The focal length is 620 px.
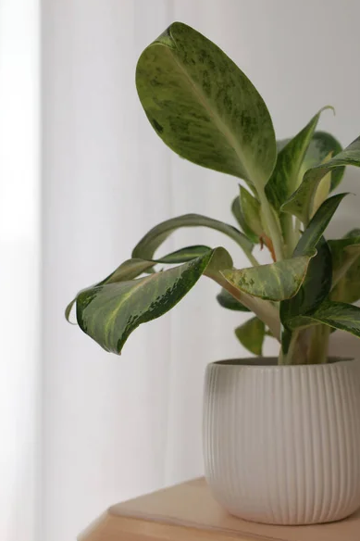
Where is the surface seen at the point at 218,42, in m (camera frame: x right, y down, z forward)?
(0.07, -0.38, 1.04)

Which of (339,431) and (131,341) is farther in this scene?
(131,341)

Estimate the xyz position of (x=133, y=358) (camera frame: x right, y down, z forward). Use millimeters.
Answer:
(-75, 141, 1000)

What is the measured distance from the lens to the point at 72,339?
99 centimetres

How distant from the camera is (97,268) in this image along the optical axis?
101cm

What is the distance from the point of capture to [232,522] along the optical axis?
2.09ft

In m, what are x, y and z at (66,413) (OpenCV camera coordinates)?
(-0.18, 0.22, 0.97)

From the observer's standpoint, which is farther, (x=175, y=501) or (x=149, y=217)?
(x=149, y=217)

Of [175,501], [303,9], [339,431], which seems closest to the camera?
[339,431]

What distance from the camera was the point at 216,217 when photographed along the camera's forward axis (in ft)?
3.42

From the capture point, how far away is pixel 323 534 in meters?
0.59

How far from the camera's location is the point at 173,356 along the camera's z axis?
1.03m

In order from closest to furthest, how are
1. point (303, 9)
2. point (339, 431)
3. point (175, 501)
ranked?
point (339, 431) < point (175, 501) < point (303, 9)

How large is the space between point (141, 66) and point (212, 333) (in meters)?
0.53

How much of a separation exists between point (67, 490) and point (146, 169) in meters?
0.53

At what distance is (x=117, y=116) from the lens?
40.7 inches

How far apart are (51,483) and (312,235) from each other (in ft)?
1.98

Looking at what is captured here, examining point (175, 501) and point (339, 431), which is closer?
point (339, 431)

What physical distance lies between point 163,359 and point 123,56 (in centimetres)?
51

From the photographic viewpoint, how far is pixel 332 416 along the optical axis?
61cm

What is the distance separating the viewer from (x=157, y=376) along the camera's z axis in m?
1.00

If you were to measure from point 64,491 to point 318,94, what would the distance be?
72 cm

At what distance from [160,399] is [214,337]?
133 mm
